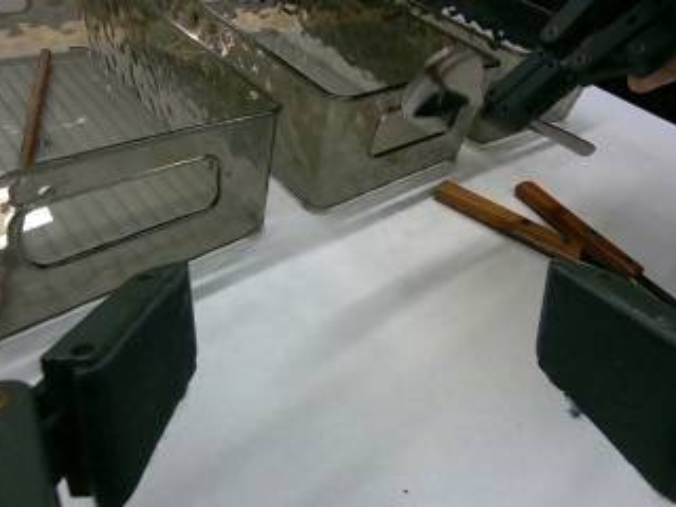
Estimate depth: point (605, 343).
about 8.0cm
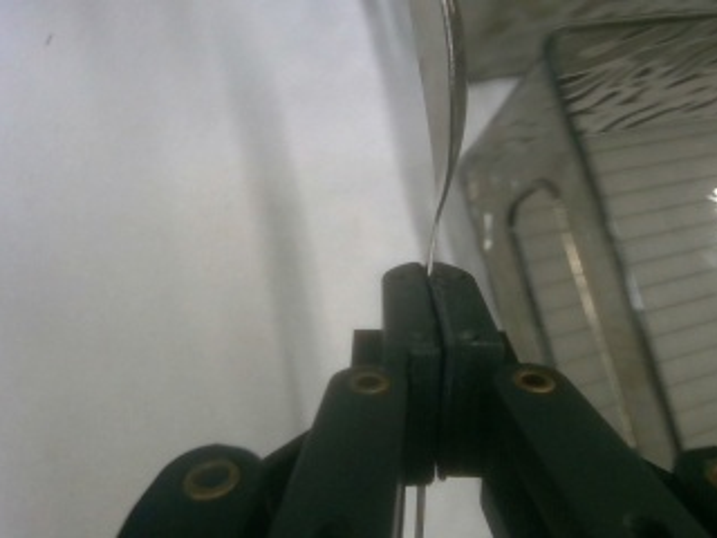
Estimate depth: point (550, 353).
about 15.5cm
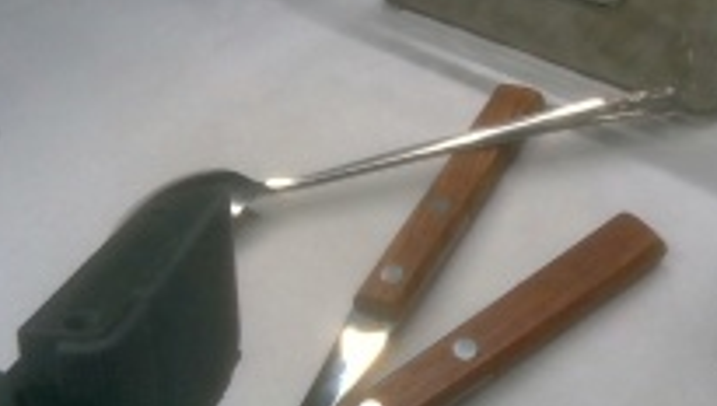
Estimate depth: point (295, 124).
about 27.2cm
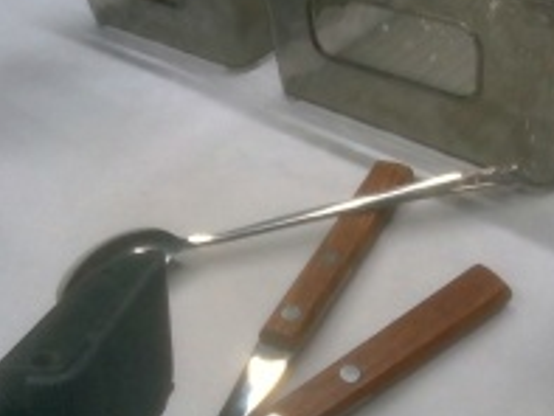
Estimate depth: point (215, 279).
about 23.2cm
